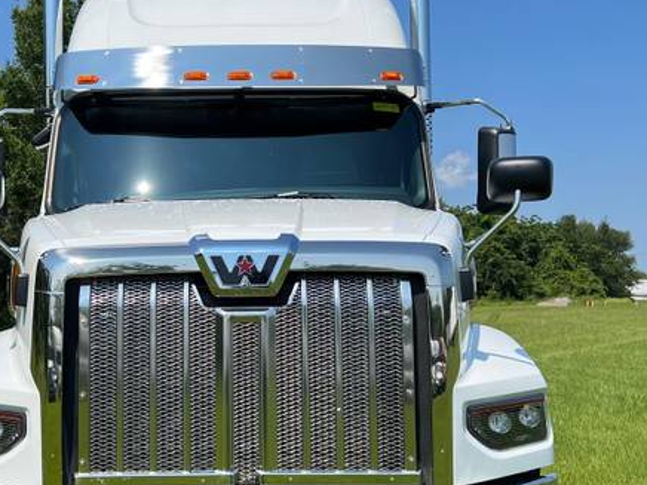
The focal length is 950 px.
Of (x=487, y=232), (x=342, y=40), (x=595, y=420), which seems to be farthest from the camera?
(x=595, y=420)

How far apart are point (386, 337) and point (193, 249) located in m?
0.76

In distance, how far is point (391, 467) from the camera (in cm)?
341

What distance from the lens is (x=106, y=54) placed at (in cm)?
498

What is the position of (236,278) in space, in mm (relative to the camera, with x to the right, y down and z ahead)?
(-308, 126, 3347)

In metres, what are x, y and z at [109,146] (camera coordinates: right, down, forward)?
(-1.10, -0.50, 4.84)

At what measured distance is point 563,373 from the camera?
16.9 meters

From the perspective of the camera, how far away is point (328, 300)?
3.41 m

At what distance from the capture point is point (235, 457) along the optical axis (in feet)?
11.0

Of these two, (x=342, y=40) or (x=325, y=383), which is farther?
(x=342, y=40)

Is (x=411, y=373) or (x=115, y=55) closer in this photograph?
(x=411, y=373)

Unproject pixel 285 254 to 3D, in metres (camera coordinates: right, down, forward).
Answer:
(-0.14, 0.04, 3.37)

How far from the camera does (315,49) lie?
5.04 metres

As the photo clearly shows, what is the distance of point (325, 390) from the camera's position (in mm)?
3390

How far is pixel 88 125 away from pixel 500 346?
7.78ft

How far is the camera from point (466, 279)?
13.0 ft

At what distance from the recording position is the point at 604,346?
24.7m

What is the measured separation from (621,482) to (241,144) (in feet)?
14.8

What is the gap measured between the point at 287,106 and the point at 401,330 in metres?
1.96

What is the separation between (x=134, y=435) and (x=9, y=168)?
27920 millimetres

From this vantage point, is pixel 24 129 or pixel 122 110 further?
pixel 24 129

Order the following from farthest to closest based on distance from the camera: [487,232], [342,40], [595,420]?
[595,420] > [342,40] > [487,232]

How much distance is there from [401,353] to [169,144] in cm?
200
